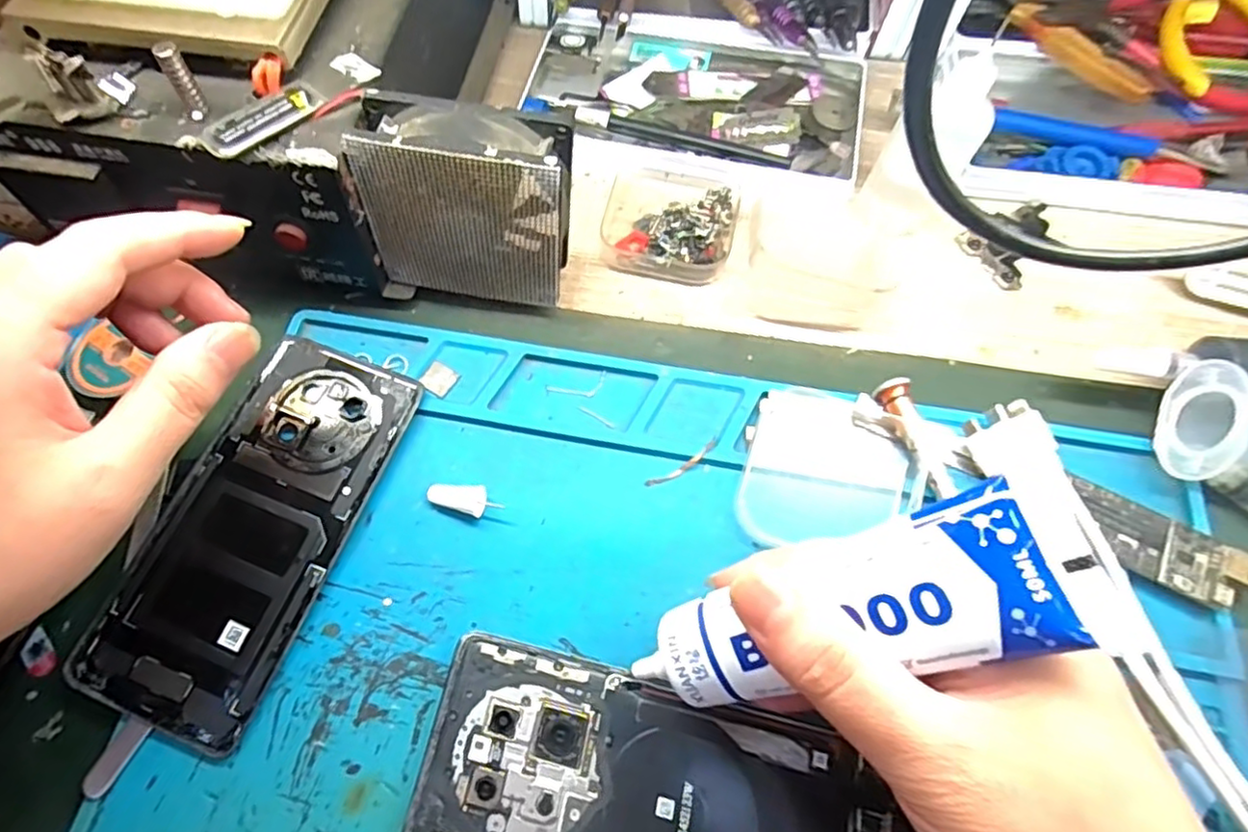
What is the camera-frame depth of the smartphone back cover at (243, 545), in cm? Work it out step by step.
Opposite edges: (342, 353), (142, 718)
Real size parallel to the image plane: about 16.5 cm
Size in the image = sqrt((342 - 142)^2 + (718 - 353)^2) = 416 px
Focal length: about 650 px
Depth = focal length * real size / size in the image = 650 * 16.5 / 416 = 25.8 cm
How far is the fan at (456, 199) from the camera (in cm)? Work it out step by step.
Opposite edges: (342, 169), (570, 169)
Real size parallel to the image plane: about 9.5 cm
Size in the image = 570 - 342 = 228 px
Depth = focal length * real size / size in the image = 650 * 9.5 / 228 = 27.1 cm
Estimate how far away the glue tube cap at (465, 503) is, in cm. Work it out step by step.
Opposite edges: (429, 502), (503, 504)
Real size parallel to the image plane: about 2.9 cm
Size in the image = sqrt((503 - 429)^2 + (504 - 502)^2) = 74 px
Depth = focal length * real size / size in the image = 650 * 2.9 / 74 = 25.5 cm
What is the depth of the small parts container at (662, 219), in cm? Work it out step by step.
Opposite edges: (605, 212), (733, 238)
Real size parallel to the image plane: about 6.4 cm
Size in the image = sqrt((733 - 605)^2 + (238 - 212)^2) = 131 px
Depth = focal length * real size / size in the image = 650 * 6.4 / 131 = 31.8 cm
